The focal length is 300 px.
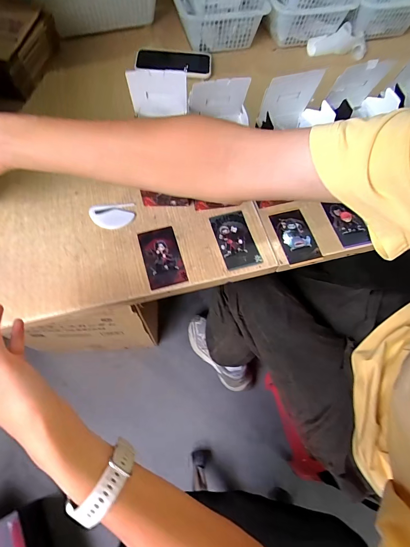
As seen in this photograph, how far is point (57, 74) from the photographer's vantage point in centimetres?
64.6

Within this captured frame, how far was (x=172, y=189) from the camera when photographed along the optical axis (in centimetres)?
32.0

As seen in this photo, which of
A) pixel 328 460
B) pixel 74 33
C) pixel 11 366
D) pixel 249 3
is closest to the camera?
pixel 11 366

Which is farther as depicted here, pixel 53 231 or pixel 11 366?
pixel 53 231

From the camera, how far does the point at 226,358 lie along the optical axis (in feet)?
2.855

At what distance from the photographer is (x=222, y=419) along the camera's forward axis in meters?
1.038

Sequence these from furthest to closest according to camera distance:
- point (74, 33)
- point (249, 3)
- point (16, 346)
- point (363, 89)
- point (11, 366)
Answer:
1. point (74, 33)
2. point (249, 3)
3. point (363, 89)
4. point (16, 346)
5. point (11, 366)

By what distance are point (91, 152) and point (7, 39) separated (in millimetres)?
399

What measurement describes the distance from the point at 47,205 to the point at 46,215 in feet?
0.070

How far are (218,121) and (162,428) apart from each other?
40.24 inches

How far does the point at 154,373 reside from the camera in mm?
1111

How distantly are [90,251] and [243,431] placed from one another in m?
0.858

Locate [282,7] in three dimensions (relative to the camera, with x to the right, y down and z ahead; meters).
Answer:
(0.161, -0.554, 0.618)

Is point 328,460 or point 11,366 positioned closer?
point 11,366

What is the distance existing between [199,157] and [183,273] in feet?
0.655

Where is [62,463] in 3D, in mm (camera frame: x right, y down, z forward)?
(-118, 157, 246)

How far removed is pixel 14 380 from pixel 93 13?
769 millimetres

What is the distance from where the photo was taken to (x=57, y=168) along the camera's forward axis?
34.2 centimetres

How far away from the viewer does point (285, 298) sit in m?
0.594

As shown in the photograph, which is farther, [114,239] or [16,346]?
[114,239]

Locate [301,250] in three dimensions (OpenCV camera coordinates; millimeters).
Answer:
(152, -36, 471)

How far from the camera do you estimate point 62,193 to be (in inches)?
19.92

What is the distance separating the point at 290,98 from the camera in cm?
39.6
